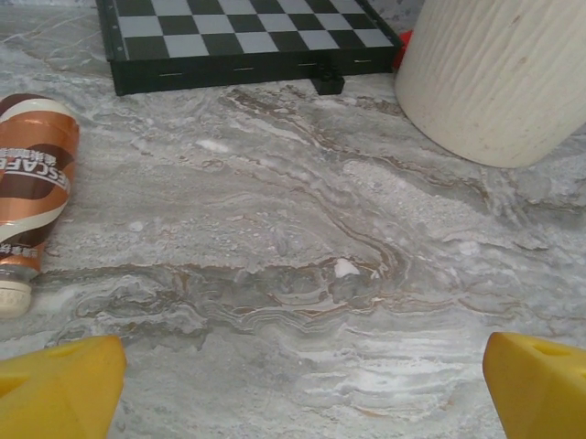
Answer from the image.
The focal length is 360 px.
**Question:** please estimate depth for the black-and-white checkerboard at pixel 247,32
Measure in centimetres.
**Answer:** 41.6 centimetres

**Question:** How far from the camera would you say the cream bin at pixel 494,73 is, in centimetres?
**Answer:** 33.8 centimetres

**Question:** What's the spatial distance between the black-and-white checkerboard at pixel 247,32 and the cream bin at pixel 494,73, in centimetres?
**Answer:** 27.0 centimetres

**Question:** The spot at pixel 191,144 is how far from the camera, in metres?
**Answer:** 0.358 metres

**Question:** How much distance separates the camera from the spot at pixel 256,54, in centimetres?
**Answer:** 39.7 centimetres

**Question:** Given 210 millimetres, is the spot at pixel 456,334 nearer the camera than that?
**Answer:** no

